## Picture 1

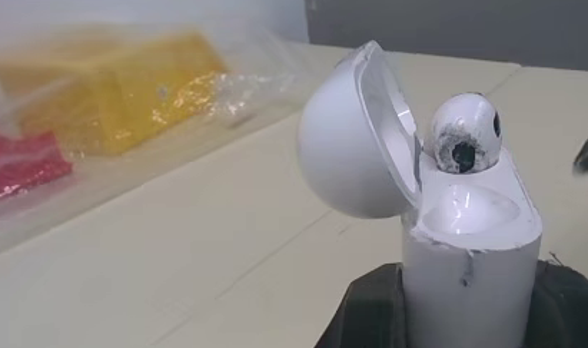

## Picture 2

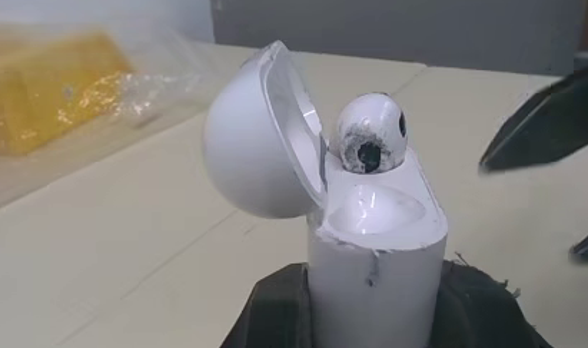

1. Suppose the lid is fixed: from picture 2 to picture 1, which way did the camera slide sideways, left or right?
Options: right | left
left
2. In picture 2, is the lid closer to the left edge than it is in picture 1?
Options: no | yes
yes
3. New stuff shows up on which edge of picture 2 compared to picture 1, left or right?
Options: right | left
right
